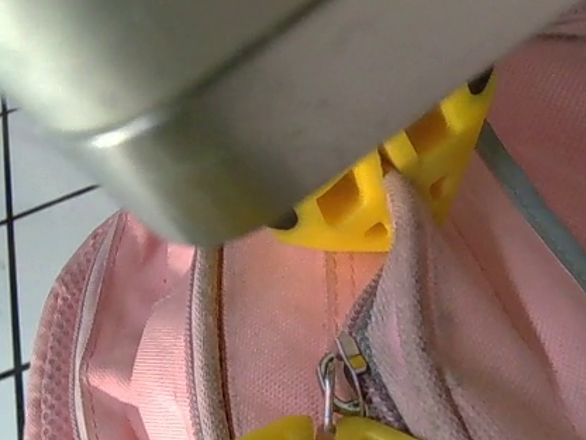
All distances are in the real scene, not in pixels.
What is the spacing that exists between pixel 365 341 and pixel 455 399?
0.018 metres

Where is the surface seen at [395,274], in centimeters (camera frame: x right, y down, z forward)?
(1.8, 0.9, 9.4)

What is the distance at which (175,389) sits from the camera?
4.82 inches

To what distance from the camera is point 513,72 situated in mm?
215

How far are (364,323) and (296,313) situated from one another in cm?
2.8

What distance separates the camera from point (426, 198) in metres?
0.118

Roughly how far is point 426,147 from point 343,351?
4.4 centimetres

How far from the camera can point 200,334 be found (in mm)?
118

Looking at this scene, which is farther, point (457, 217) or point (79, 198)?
point (79, 198)

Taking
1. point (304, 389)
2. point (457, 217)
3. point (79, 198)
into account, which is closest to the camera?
point (304, 389)

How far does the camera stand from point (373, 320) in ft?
0.307

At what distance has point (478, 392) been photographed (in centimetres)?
8.3

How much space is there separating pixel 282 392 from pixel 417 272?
3.9 cm

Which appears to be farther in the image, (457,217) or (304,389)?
(457,217)

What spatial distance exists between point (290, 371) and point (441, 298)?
0.037 metres

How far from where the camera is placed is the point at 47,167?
1.153 ft

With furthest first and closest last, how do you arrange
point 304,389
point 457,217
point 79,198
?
point 79,198
point 457,217
point 304,389

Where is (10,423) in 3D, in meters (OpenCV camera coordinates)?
(-0.131, 0.095, 0.257)

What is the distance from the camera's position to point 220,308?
0.405 feet

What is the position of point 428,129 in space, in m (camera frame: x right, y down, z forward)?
(0.028, -0.018, 0.113)

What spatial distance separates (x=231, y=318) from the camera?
122 mm
